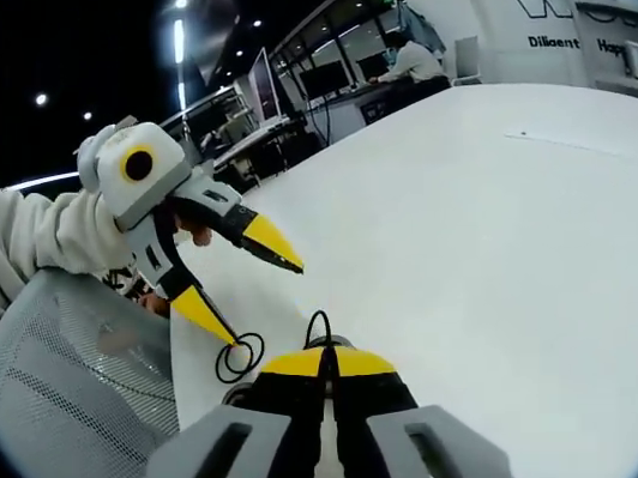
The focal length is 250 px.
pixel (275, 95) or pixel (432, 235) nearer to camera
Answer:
pixel (432, 235)
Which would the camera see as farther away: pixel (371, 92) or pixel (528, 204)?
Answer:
pixel (371, 92)
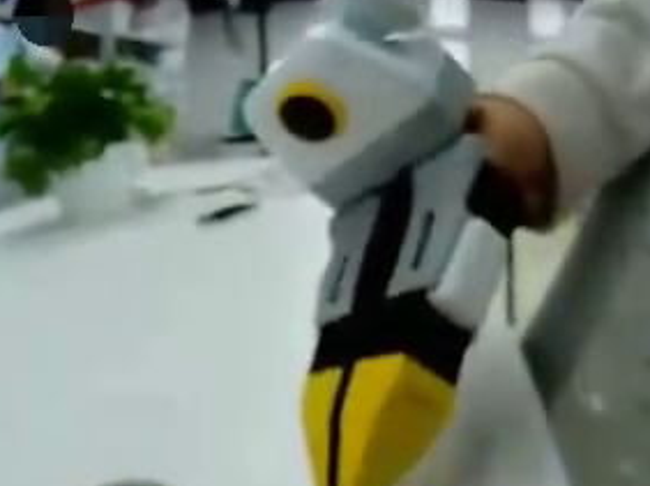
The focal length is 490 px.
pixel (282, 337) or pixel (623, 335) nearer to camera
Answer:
pixel (623, 335)
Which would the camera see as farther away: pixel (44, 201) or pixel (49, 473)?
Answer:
pixel (44, 201)
